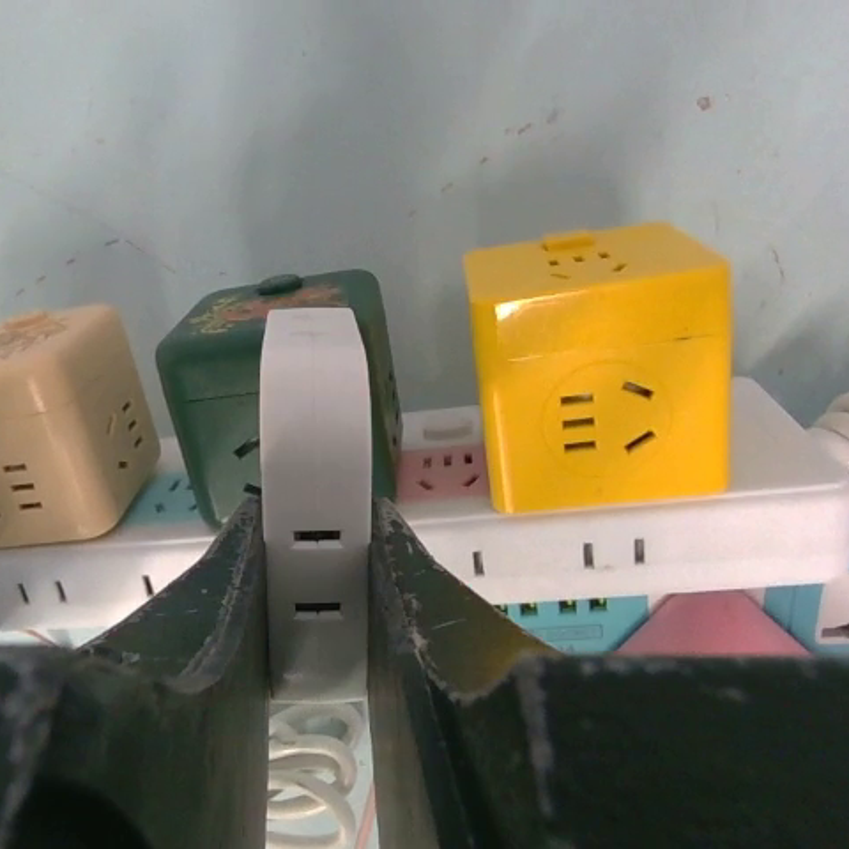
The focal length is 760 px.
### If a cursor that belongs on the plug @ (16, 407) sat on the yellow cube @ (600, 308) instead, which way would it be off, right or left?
right

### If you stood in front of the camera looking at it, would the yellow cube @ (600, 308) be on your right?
no

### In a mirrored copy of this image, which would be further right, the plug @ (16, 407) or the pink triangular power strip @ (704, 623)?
the plug

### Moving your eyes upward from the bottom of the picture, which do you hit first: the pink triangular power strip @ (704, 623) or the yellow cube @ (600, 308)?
the pink triangular power strip

